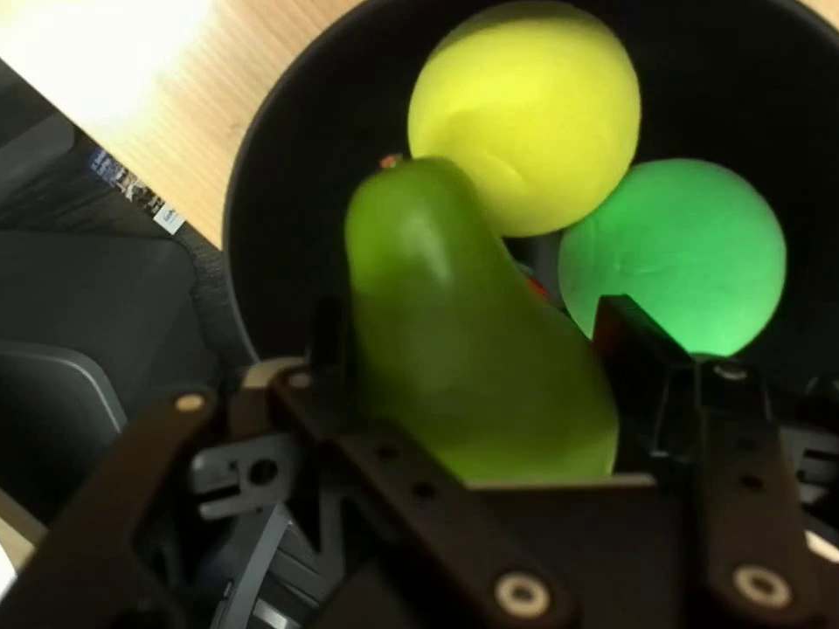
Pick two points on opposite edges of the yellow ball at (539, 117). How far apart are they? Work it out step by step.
Physical size ~ 5.7 cm
Edges: (447, 36), (616, 185)
Apparent size = sqrt((616 - 447)**2 + (185 - 36)**2) = 225 px
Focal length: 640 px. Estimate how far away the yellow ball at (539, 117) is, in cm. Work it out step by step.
Depth = focal length * physical size / apparent size = 640 * 5.7 / 225 = 16.2 cm
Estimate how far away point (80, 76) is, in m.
0.226
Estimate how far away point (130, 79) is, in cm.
22.3
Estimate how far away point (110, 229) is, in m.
1.328
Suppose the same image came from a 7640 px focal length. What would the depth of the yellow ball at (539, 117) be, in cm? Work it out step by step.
Depth = focal length * physical size / apparent size = 7640 * 5.7 / 225 = 193.5 cm
